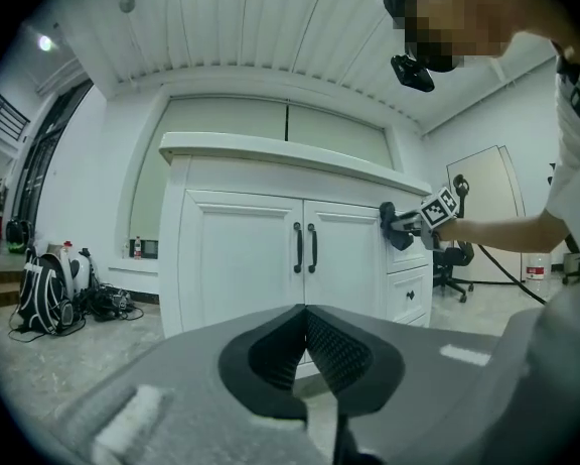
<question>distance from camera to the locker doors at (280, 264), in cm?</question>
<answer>34.6 centimetres</answer>
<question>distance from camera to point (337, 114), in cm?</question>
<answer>184.5 centimetres</answer>
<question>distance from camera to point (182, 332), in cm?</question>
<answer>26.3 centimetres</answer>
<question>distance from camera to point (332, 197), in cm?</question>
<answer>40.4 centimetres</answer>
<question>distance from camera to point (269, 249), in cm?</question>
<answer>34.3 centimetres</answer>
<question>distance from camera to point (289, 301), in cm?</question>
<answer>34.0 centimetres</answer>
